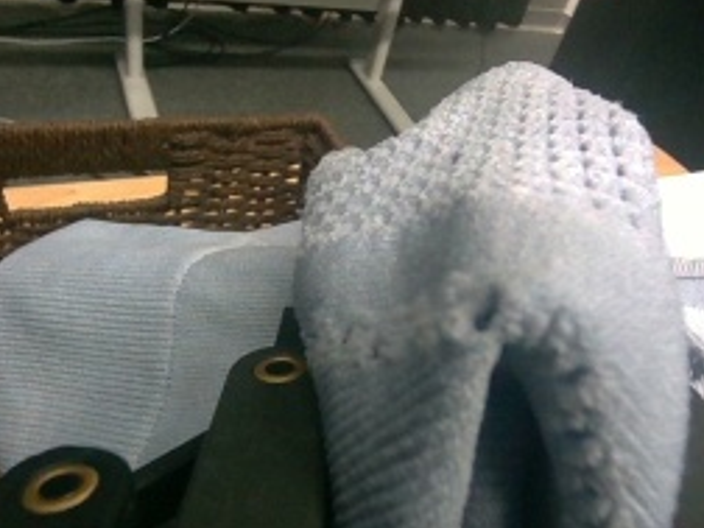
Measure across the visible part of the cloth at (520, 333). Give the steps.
Actual span ≈ 4.2 cm
Endpoints: (311, 365), (679, 309)
Span in the image = √((679 − 311)² + (365 − 309)²) = 372 px
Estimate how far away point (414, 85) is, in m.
2.110
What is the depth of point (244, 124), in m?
0.332
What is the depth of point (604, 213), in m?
0.065
